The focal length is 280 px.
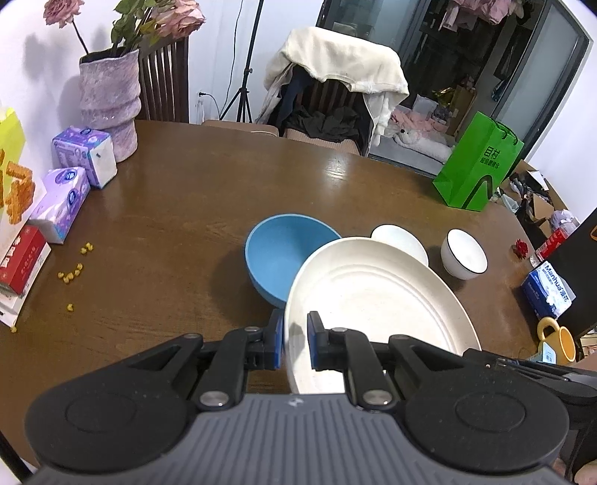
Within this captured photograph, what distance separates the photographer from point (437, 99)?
3.306m

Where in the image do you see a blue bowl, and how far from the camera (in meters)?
(284,254), 0.447 meters

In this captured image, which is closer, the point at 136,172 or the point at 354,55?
the point at 136,172

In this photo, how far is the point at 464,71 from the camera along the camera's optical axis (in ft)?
9.602

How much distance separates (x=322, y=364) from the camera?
0.346 feet

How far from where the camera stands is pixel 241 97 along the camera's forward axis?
1.584m

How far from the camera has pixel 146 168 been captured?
526 millimetres

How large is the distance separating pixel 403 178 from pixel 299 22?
1463mm

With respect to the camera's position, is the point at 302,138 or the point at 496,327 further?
the point at 302,138

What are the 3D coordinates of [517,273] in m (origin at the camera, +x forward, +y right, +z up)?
(0.633, 0.649, -0.072)

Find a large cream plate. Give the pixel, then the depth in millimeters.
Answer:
(373, 313), 209 millimeters

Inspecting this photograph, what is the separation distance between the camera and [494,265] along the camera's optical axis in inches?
24.37

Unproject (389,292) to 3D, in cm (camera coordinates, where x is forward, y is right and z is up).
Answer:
(22.6, 7.8, -3.7)

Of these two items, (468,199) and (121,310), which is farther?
(468,199)

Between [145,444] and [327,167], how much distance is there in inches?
27.13

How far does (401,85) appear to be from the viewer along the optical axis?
46.38 inches

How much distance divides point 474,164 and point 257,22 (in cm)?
142.0

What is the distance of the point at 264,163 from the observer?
0.622m

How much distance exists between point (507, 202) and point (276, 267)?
2.504 meters

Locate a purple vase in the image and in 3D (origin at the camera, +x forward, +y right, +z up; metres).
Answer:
[110, 101], at (0.391, -0.359, 0.285)
